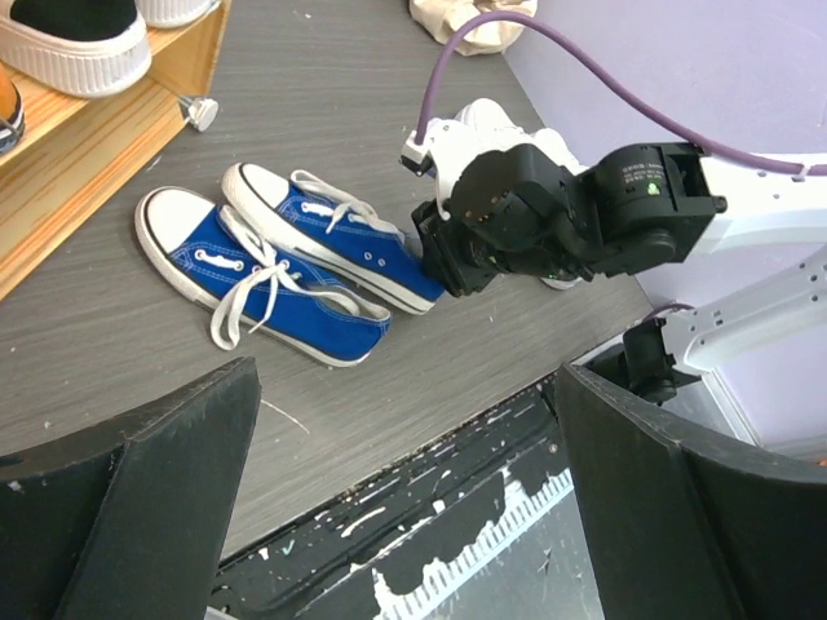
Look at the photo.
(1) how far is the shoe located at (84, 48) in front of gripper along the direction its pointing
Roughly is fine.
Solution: 23 cm.
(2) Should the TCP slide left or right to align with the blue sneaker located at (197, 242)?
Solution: Left.
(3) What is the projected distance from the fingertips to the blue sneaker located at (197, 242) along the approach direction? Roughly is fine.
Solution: 26 cm.
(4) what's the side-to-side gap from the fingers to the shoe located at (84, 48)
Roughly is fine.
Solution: 20 cm to the left.
